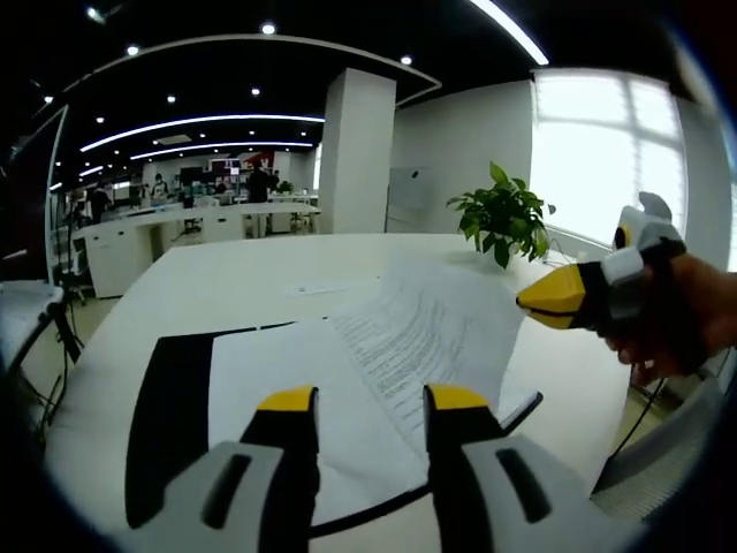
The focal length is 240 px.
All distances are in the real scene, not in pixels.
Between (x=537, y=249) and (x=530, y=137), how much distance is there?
199.9 cm

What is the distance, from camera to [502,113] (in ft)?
6.649

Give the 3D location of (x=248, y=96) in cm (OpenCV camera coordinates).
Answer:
(-224.5, -328.5, 306.8)

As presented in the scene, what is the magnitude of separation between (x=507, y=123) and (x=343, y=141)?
1.919 metres

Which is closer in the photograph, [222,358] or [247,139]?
[222,358]

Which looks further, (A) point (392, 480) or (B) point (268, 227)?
(B) point (268, 227)

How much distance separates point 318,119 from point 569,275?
212.34 inches

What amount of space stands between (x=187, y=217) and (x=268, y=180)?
266.0 centimetres

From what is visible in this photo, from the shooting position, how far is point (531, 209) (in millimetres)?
701

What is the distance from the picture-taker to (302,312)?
0.421 meters

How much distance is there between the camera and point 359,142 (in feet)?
8.516

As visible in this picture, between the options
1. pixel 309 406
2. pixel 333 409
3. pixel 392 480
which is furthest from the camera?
pixel 333 409

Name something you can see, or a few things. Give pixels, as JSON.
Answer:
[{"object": "page", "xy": [426, 324]}]

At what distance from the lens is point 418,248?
3.288 ft

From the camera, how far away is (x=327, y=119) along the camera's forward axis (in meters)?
2.720

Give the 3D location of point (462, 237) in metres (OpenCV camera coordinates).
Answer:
(0.548, -0.235, 1.383)

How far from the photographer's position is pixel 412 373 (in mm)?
281

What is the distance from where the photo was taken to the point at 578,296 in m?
0.110
